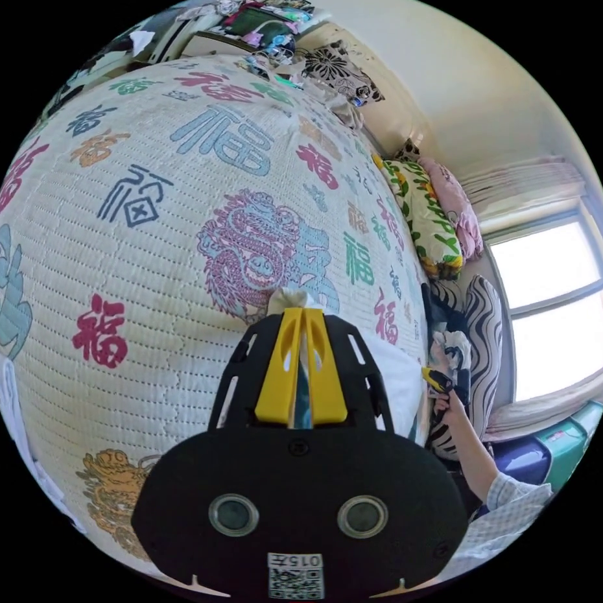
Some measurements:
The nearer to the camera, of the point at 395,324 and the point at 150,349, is the point at 150,349.
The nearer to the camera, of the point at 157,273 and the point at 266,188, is the point at 157,273.
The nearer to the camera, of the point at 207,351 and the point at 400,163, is the point at 207,351.
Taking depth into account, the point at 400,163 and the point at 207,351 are 1744 mm apart.
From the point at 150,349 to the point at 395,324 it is 465 mm.
